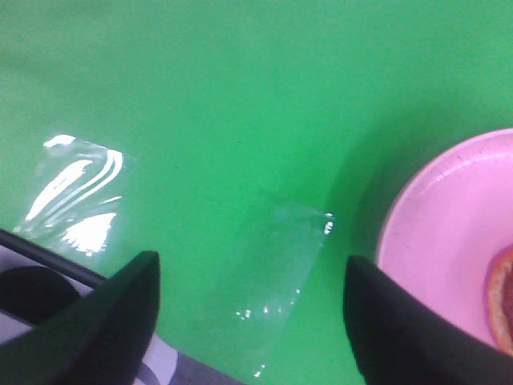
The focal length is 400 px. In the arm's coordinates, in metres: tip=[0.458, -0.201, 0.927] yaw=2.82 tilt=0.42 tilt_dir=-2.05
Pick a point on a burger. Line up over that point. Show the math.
Burger: pixel (502, 299)
Where the gripper would land: (235, 235)
Gap right in the image ≈ 0.188 m
Gap up in the image ≈ -0.044 m
Image right, in the arm's axes = (cos(yaw), sin(yaw)) = (cos(2.82), sin(2.82)) = (-0.949, 0.316)
Image up, in the arm's axes = (-sin(yaw), cos(yaw)) = (-0.316, -0.949)
Move = gap right × image right + gap up × image up = 0.188 × (-0.949, 0.316) + (-0.044) × (-0.316, -0.949) = (-0.165, 0.101) m
Target = tip + move = (0.458, -0.201) + (-0.165, 0.101) = (0.293, -0.100) m
Length of the move = √((-0.165)² + 0.101²) = 0.193 m
Lined up before the move (within 0.02 m)? 0.193 ≥ 0.02, so no
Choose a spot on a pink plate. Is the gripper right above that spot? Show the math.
Pink plate: pixel (449, 241)
Where the gripper would land: (235, 235)
Gap right in the image ≈ 0.148 m
Gap up in the image ≈ -0.004 m
Image right, in the arm's axes = (cos(yaw), sin(yaw)) = (cos(2.82), sin(2.82)) = (-0.949, 0.316)
Image up, in the arm's axes = (-sin(yaw), cos(yaw)) = (-0.316, -0.949)
Move = gap right × image right + gap up × image up = 0.148 × (-0.949, 0.316) + (-0.004) × (-0.316, -0.949) = (-0.139, 0.051) m
Target = tip + move = (0.458, -0.201) + (-0.139, 0.051) = (0.319, -0.150) m
Length of the move = √((-0.139)² + 0.051²) = 0.148 m
Lined up (within 0.02 m)? 0.148 ≥ 0.02, so no
